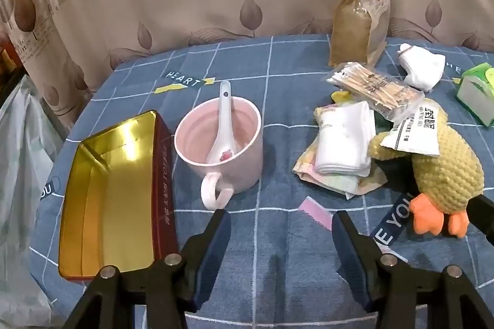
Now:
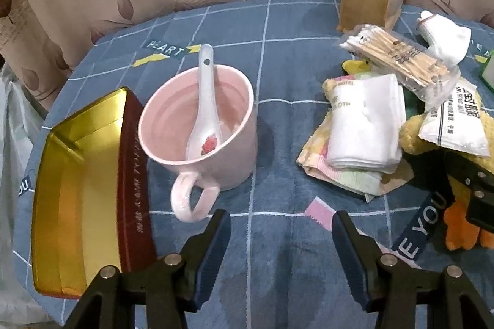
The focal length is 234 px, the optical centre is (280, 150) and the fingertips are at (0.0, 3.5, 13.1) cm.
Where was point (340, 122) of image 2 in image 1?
[325, 139]
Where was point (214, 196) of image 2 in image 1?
[229, 196]
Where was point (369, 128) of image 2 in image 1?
[346, 143]
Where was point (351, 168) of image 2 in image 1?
[333, 173]
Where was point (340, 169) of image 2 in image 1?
[325, 174]
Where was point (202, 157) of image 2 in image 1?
[224, 161]
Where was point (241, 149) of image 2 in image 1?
[250, 161]
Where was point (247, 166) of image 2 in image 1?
[255, 174]
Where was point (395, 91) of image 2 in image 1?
[366, 114]
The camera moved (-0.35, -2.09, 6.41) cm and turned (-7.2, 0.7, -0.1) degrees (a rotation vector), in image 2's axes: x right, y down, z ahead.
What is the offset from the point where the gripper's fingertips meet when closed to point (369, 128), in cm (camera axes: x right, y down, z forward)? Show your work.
Match in image 1: (346, 143)
Lens distortion: too large to triangulate
Depth by eye ≈ 17.7 cm
Right of the camera ≈ 7.1 cm
Down from the camera ≈ -1.8 cm
From the fingertips = (right, down, depth) - fingertips = (7.1, -1.8, 17.7) - (0.0, 3.5, 13.1) = (7.1, -5.3, 4.6) cm
Between the fingers? no
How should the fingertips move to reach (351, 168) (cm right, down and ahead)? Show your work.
Match in image 1: (333, 173)
Lens distortion: small
Corrected for the turn = (333, 173) rotated by (7.2, -0.7, 0.1) degrees = (330, 144)
Disparity in y = 144 - 168 = -24 px
Pixels from centre = 144 - 150 = -6 px
Depth = (focal length · move down - pixels from centre · move ahead) / disparity = (234 · (-2.09) - (-6) · 6.41) / (-24) = (-489.06 - (-38.46)) / (-24) = -450.6 / (-24) = 18.8 cm
Right of the camera ≈ 5.9 cm
Down from the camera ≈ 1.5 cm
From the fingertips = (right, down, depth) - fingertips = (5.9, 1.5, 18.8) - (0.0, 3.5, 13.1) = (5.9, -2.0, 5.7) cm
Between the fingers? no
